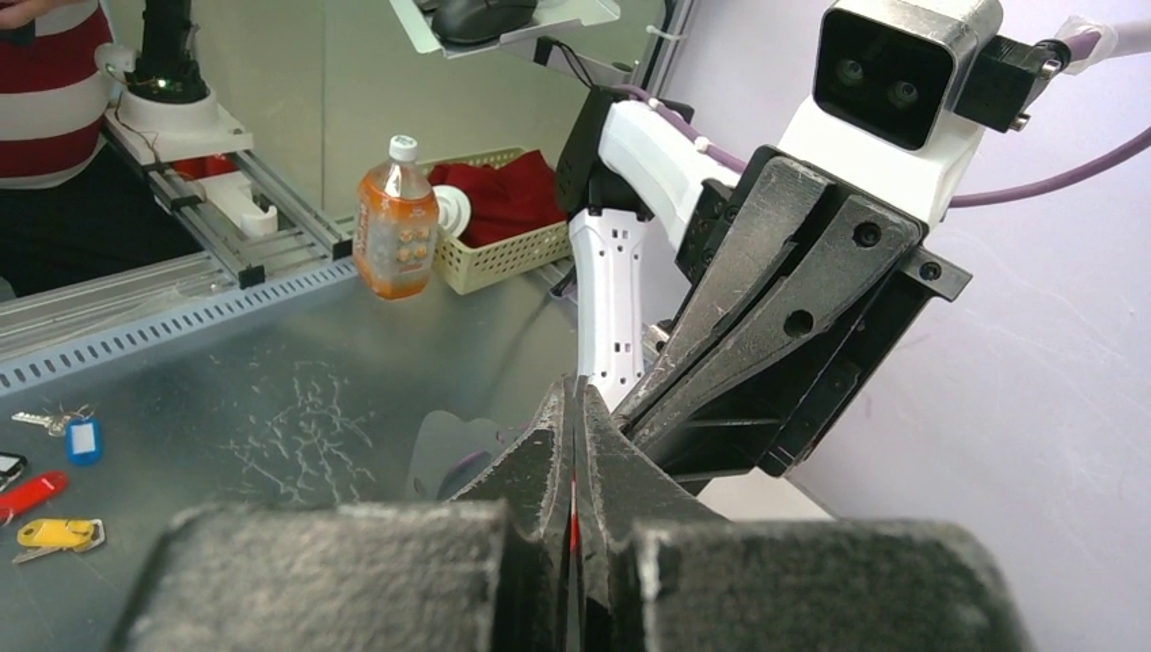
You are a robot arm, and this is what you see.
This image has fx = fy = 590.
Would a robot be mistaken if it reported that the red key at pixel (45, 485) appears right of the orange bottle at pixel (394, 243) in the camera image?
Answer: Yes.
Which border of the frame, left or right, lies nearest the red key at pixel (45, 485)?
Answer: Left.
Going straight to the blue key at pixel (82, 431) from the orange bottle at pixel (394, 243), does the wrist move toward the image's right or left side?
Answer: Left.
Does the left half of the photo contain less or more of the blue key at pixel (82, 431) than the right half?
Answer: More.
